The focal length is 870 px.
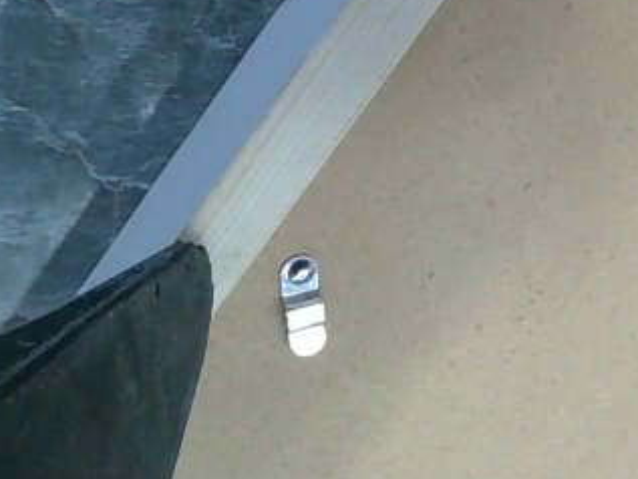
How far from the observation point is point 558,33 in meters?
0.172

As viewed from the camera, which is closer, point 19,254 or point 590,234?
point 19,254

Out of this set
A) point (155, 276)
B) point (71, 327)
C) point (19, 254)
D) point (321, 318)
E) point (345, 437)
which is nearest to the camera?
point (71, 327)

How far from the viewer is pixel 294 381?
197 millimetres

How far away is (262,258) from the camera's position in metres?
0.177

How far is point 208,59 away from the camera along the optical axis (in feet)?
0.529

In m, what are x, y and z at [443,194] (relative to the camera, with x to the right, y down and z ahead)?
(0.027, -0.010, 0.183)

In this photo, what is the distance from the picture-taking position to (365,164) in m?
0.174

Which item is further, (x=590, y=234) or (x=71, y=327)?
(x=590, y=234)

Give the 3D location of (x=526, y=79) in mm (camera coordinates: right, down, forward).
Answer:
(43, -33, 175)

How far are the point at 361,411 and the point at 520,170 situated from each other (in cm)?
6.8

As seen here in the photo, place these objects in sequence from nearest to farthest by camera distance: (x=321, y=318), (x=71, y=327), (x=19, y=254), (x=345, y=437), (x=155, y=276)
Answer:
(x=71, y=327) → (x=155, y=276) → (x=19, y=254) → (x=321, y=318) → (x=345, y=437)

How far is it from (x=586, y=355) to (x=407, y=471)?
0.181 feet

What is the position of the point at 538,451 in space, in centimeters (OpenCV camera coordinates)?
(6.1, 5.9, 24.0)

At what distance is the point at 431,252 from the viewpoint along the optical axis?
0.190 meters

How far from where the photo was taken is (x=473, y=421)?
0.737 ft

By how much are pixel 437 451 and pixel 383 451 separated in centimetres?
1.6

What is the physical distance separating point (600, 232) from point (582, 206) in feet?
0.036

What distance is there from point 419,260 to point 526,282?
0.031 m

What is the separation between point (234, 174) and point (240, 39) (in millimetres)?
25

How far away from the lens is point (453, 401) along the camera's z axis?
21.8cm

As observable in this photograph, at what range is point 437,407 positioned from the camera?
0.217 meters

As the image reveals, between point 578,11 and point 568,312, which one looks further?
point 568,312
